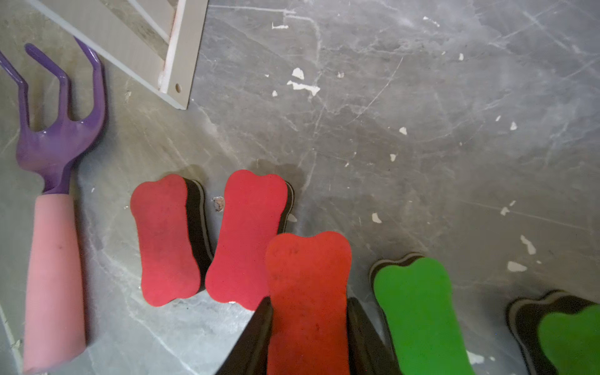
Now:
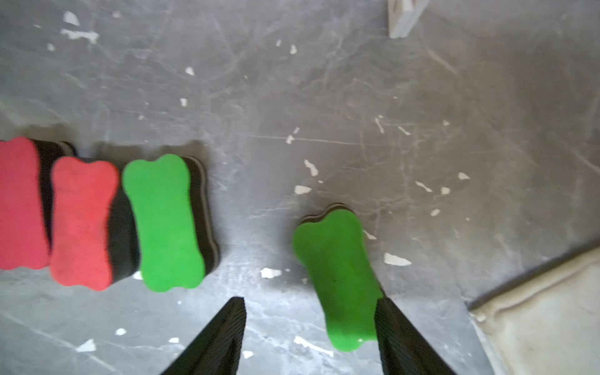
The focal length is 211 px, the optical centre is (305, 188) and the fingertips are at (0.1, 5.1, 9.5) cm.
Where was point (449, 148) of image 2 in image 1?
out of view
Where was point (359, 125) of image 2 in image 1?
[587, 210]
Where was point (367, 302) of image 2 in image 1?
out of view
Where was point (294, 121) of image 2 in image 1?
[510, 193]
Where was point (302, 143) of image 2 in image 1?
[519, 217]
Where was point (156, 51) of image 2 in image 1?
[372, 109]
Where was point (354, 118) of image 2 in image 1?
[580, 201]
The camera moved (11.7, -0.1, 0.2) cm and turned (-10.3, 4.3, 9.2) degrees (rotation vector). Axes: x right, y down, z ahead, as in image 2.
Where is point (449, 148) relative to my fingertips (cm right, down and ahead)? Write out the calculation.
Same point in image 1: out of view, so can't triangulate
Depth ≈ 12.6 cm
Right of the camera = (x − centre x) × depth ÷ focal length = (449 − 305) × 12.6 ÷ 211 = 8.6 cm
Down from the camera = (y − centre y) × depth ÷ focal length = (148 − 188) × 12.6 ÷ 211 = -2.4 cm
From the fingertips = (right, down, depth) − fingertips = (8.6, -2.4, 12.6) − (0.1, 5.1, 9.5) = (8.5, -7.5, 3.1) cm
Would closing now pinch that exact spot? no
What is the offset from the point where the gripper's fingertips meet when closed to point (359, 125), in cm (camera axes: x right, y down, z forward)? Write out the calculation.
Same point in image 1: (587, 210)
Lens distortion: small
Corrected for the turn = (587, 210) rotated by (10.3, -4.3, -9.2) degrees = (548, 131)
Shift in x = 548 − 359 = 189 px
Pixels from centre = 548 − 305 = 243 px
Depth = (focal length × move right − pixels from centre × move ahead) ÷ shift = (211 × 11.7 − 243 × 0.2) ÷ 189 = (2468.7 − 48.6) ÷ 189 = 2420.1 ÷ 189 = 12.8 cm
Right of the camera ≈ 3.3 cm
Down from the camera ≈ -3.6 cm
From the fingertips = (right, down, depth) − fingertips = (3.3, -3.6, 12.8) − (0.1, 5.1, 9.5) = (3.2, -8.7, 3.3) cm
Would closing now pinch that exact spot? no
